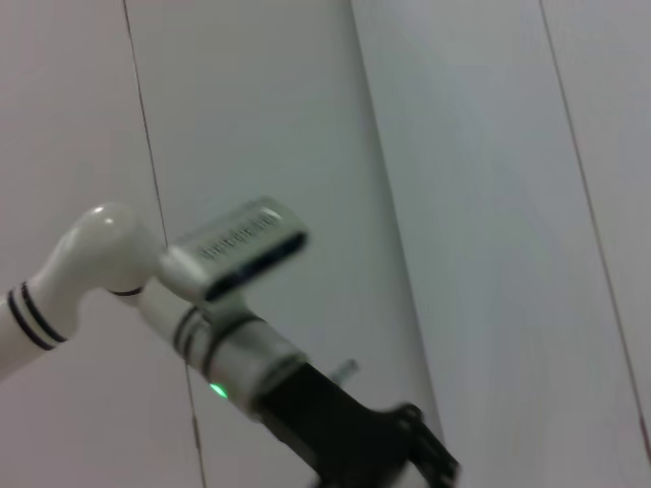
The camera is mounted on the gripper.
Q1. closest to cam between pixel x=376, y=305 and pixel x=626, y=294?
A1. pixel x=626, y=294

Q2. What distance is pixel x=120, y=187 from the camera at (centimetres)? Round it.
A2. It's 90 cm away.

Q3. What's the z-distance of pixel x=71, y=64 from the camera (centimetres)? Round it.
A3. Its depth is about 91 cm.

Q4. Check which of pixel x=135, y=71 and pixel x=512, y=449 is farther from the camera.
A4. That would be pixel x=135, y=71.

